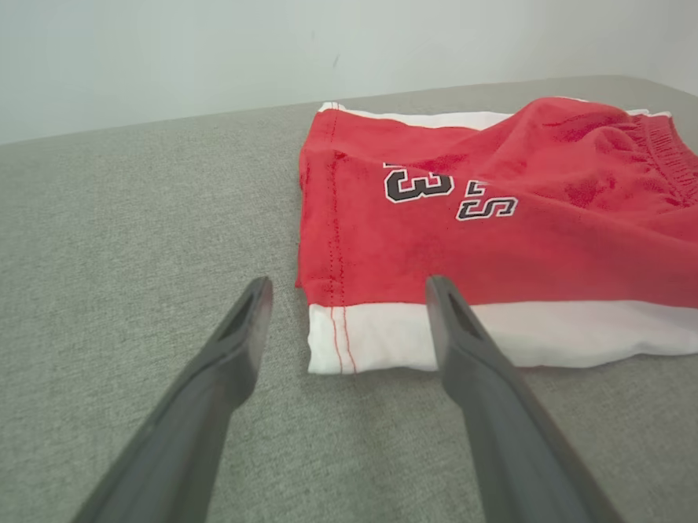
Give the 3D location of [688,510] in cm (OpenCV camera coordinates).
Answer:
(12.2, 8.9, 12.5)

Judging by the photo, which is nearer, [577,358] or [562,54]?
[577,358]

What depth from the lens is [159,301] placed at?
0.18 m

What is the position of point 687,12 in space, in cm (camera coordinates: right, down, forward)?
(69.2, -51.1, 75.3)

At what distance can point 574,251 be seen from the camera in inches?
6.83

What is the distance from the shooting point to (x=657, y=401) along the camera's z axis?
0.509 ft

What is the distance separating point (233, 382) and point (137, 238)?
16.2 centimetres

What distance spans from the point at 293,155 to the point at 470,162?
0.13m

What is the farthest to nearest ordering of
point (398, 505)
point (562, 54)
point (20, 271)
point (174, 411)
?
point (562, 54) → point (20, 271) → point (398, 505) → point (174, 411)

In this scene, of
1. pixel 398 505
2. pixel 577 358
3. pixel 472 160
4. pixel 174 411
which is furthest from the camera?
pixel 472 160

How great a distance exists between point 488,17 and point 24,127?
0.68m

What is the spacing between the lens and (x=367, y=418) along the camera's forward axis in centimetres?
14.3

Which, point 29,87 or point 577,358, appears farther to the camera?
point 29,87

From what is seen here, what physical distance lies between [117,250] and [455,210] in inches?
6.91

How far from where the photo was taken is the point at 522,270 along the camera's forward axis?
17.3 centimetres

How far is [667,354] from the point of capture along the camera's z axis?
0.558 ft

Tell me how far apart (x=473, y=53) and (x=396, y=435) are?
0.67 meters

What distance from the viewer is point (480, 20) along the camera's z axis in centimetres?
60.9

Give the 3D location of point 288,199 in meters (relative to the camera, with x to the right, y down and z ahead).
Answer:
(-0.038, -0.039, 0.240)

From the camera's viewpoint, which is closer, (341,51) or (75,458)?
(75,458)

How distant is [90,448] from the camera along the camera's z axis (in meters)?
0.13

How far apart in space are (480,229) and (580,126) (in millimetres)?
177

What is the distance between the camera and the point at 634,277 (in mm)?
173
